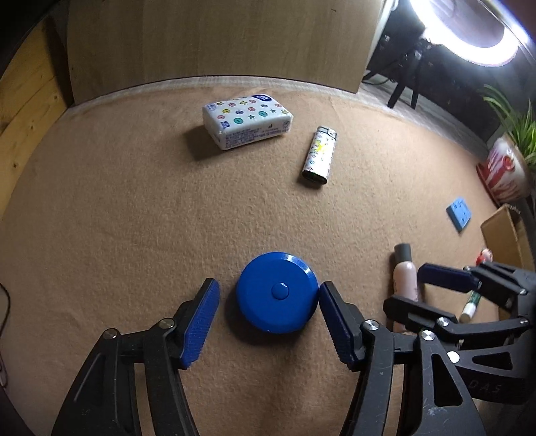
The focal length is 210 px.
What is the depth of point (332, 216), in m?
0.162
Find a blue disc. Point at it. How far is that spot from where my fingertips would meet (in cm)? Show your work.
Where the fingertips would meet: pixel (269, 282), depth ≈ 13.1 cm
Blue disc: pixel (276, 286), depth ≈ 11.0 cm
Forward = object depth - fingertip depth = 11.0 - 13.1 = -2.1 cm
Right of the fingertips ≈ 0.4 cm
Down from the fingertips ≈ -0.3 cm
Distance = √(forward² + right² + down²) = √((-2.1)² + 0.4² + (-0.3)²) = 2.2 cm
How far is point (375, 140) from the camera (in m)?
0.230
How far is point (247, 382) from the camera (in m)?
0.100
